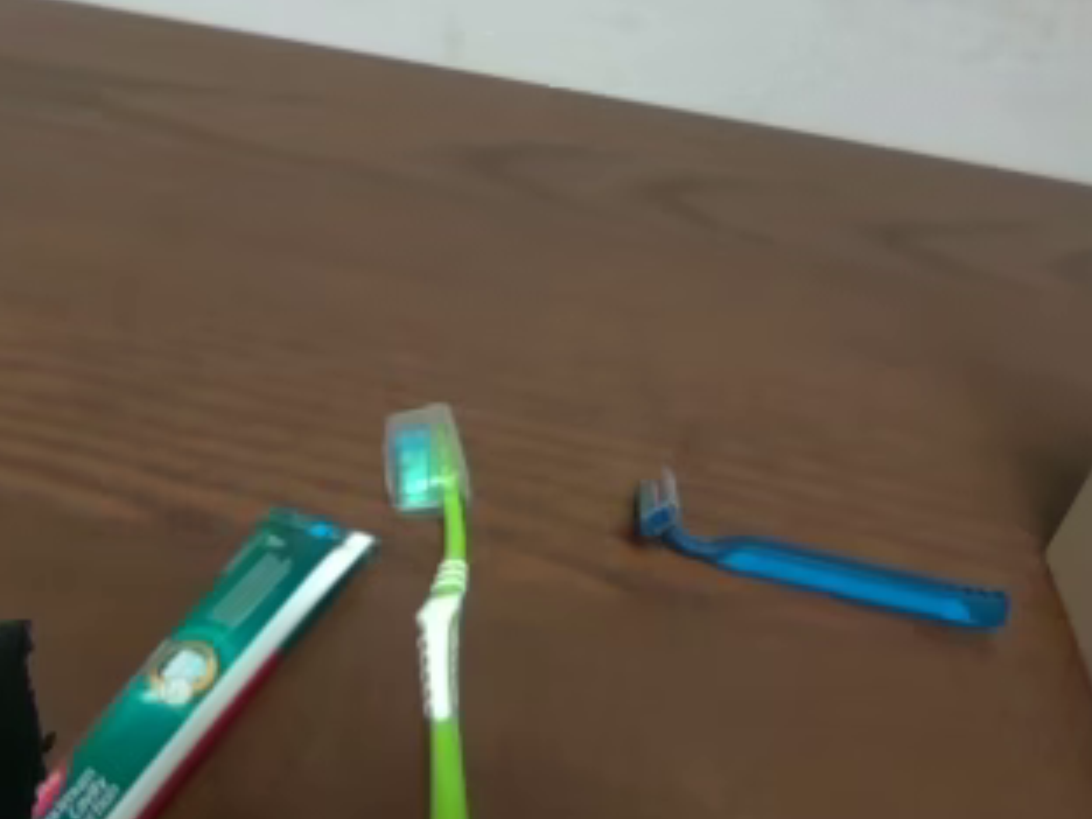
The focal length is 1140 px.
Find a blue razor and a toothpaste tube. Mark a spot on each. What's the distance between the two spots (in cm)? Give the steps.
Blue razor: pixel (894, 589), depth ≈ 33.3 cm
Toothpaste tube: pixel (103, 796), depth ≈ 22.8 cm
Offset in the image plane ≈ 19.1 cm
Depth offset = 33.3 - 22.8 = 10.5 cm
Straight-line distance = √(offset in the image plane² + depth offset²) = √(19.1² + 10.5²) = 21.8 cm
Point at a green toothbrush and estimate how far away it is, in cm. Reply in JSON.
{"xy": [428, 481], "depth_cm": 33.4}
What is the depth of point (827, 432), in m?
0.405
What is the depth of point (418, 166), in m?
0.519
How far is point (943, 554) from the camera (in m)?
0.362
